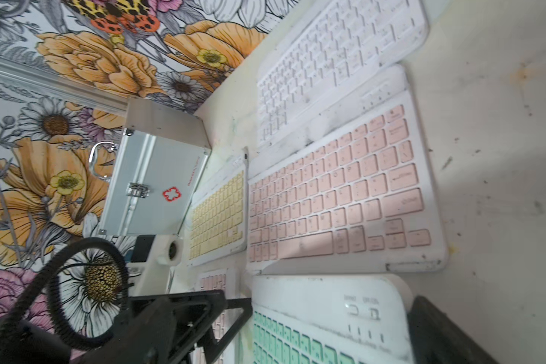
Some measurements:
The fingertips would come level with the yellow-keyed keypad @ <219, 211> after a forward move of 30 cm.
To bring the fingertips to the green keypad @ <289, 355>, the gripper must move 0 cm left, 15 cm down and 6 cm forward.
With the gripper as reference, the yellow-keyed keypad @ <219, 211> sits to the left.
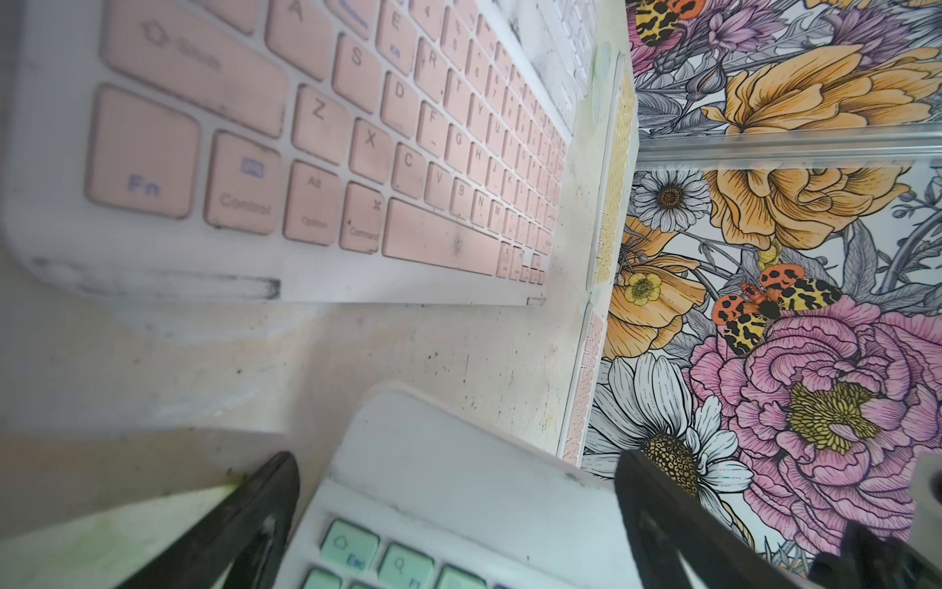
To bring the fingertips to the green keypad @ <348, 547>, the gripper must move 3 cm left, 1 cm down and 1 cm back.
